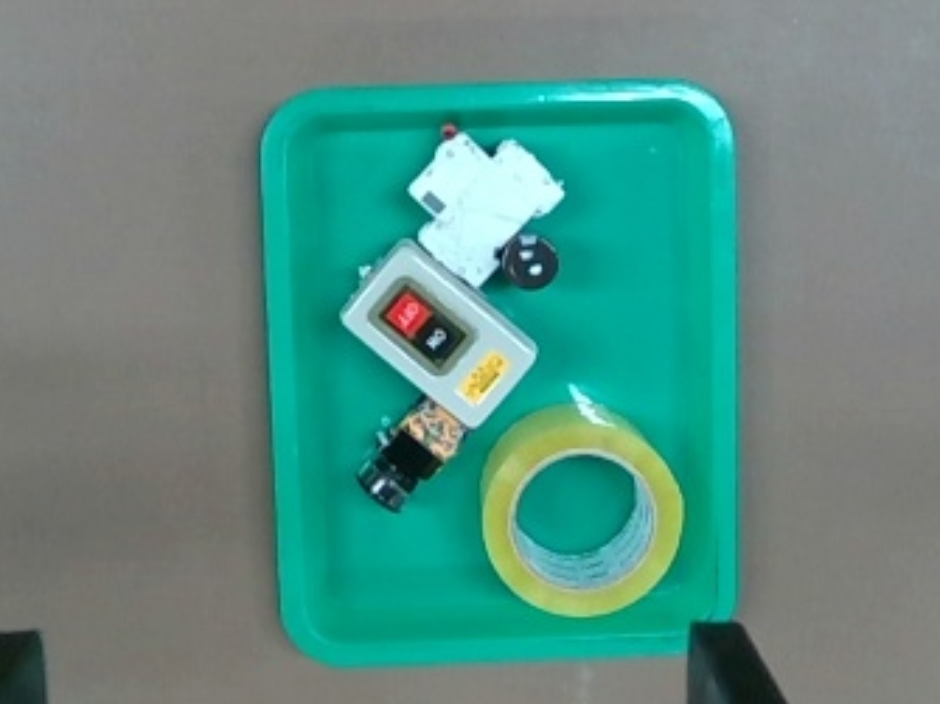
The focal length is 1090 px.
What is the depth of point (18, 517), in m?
0.641
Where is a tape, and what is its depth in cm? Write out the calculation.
Pixel: (596, 581)
Edges: (583, 402), (583, 615)
Apparent size = 615 − 402 = 213 px
Physical size ≈ 11.8 cm
Distance from the camera = focal length × physical size ÷ apparent size = 1090 × 11.8 ÷ 213 = 60.4 cm
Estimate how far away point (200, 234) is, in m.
0.629
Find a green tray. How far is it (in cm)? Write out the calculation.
Pixel: (635, 329)
Edges: (495, 84), (510, 656)
Apparent size = √((510 − 495)² + (656 − 84)²) = 572 px
Physical size ≈ 32.9 cm
Distance from the camera = focal length × physical size ÷ apparent size = 1090 × 32.9 ÷ 572 = 62.7 cm
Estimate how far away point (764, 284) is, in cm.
63.9
